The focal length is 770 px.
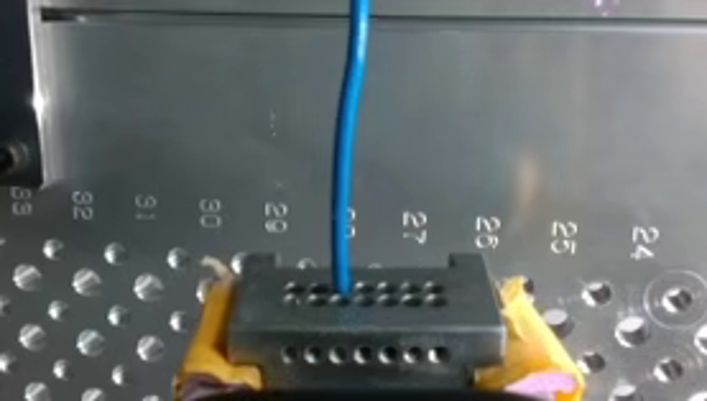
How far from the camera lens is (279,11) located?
0.205m

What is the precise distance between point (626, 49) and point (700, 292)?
67 millimetres

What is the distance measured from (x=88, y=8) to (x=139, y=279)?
0.080 m

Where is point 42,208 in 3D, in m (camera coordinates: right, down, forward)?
(-0.094, 0.002, 0.233)

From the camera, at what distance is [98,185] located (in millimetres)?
228

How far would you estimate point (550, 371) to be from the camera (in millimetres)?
111

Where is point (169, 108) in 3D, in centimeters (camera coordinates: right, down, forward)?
(-5.2, -2.6, 21.8)

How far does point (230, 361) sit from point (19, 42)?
0.477 feet

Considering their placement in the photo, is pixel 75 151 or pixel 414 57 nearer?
pixel 414 57

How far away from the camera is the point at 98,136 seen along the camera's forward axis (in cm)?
22.4

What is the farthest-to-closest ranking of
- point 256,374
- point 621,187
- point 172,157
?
1. point 172,157
2. point 621,187
3. point 256,374

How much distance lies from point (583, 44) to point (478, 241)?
0.058 m

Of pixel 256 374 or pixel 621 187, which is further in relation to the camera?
pixel 621 187

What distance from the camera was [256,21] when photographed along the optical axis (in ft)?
0.680

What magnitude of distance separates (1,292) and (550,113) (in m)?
0.176

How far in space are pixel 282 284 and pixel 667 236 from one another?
12.2 cm

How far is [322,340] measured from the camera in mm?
111

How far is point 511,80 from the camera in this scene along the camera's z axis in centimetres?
19.8

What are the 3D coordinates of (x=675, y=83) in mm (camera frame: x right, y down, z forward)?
(79, -29, 191)

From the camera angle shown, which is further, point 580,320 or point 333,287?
point 580,320

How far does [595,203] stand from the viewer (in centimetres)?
20.2

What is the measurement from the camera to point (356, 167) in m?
0.212

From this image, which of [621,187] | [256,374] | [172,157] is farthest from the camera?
[172,157]
